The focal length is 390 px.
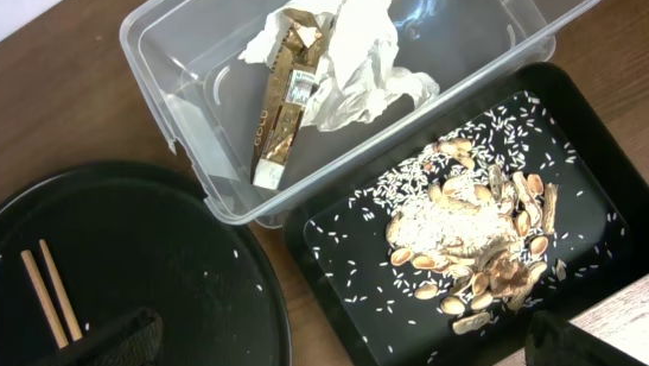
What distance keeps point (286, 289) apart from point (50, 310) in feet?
0.786

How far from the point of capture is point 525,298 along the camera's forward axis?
1.054 ft

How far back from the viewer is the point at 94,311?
0.384 metres

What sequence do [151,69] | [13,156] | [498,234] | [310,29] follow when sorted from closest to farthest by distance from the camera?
1. [151,69]
2. [498,234]
3. [310,29]
4. [13,156]

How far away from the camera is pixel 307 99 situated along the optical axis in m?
0.346

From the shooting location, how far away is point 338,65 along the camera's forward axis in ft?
1.131

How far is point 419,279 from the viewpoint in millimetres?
337

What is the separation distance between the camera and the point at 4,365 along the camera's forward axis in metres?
0.393

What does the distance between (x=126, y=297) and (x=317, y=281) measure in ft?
0.624

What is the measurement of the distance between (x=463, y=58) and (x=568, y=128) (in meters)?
0.113

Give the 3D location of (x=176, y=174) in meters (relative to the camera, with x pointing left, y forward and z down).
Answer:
(0.139, 0.370, -0.008)

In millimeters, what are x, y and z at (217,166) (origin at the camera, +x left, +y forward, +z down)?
(85, 312, -13)

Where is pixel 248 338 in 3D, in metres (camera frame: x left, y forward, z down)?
(0.070, 0.357, 0.143)

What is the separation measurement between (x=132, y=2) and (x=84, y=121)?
0.138m

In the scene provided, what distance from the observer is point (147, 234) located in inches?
15.13

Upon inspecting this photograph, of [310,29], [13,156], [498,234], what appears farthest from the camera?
[13,156]

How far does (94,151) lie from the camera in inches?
16.17

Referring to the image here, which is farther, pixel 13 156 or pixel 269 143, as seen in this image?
pixel 13 156

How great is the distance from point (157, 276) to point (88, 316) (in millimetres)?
82

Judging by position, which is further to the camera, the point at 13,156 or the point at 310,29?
the point at 13,156

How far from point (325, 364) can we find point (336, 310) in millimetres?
51

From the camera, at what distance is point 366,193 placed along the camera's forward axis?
35.5 centimetres

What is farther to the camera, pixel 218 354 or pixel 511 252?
pixel 218 354
